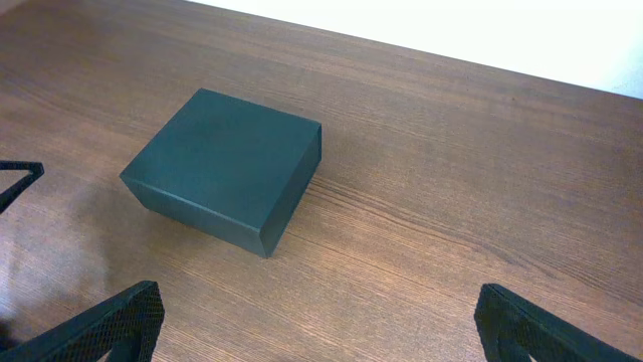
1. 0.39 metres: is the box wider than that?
no
